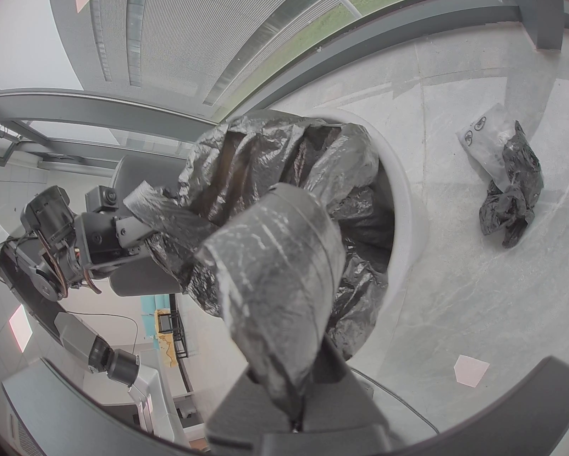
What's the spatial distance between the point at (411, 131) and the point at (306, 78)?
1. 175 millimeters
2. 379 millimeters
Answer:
2
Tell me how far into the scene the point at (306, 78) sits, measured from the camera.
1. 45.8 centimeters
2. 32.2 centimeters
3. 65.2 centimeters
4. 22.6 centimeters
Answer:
1
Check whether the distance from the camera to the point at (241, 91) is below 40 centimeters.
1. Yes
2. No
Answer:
2
